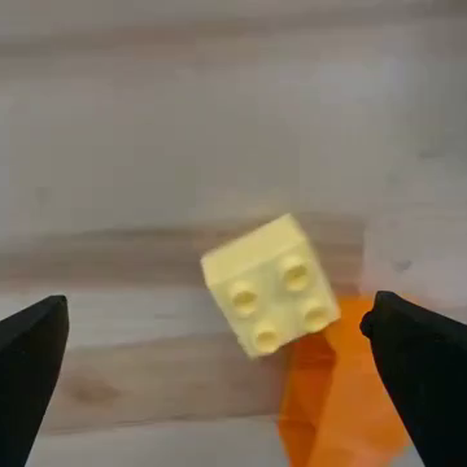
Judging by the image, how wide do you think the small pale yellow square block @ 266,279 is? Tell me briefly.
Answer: My estimate is 3.1 centimeters.
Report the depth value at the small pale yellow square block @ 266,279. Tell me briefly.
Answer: Somewhere near 11.9 centimeters.
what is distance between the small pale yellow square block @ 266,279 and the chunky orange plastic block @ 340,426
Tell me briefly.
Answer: Estimated: 5.3 centimeters.
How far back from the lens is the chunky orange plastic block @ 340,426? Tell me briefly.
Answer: The depth is 12.9 centimeters.
